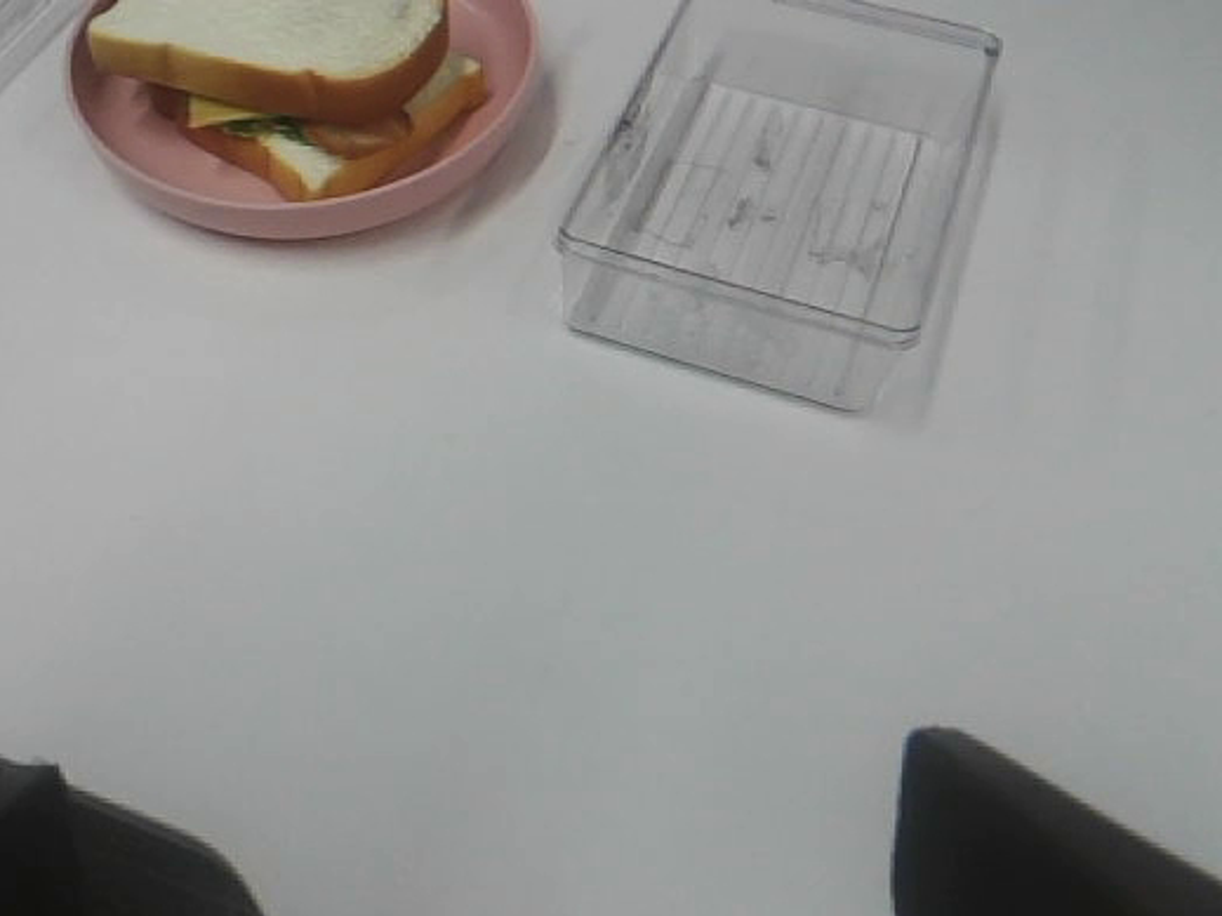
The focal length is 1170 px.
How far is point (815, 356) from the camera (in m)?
0.426
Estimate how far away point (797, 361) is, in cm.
43.1
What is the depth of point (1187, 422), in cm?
43.8
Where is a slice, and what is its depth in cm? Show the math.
Position in the image: (319, 60)
Edge pixels: (97, 62), (441, 62)
Size in pixels = 441 - 97 = 344 px
True size ≈ 14.2 cm
Depth = focal length * true size / size in pixels = 1170 * 14.2 / 344 = 48.3 cm
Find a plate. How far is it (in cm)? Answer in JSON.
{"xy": [177, 177], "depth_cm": 50.2}
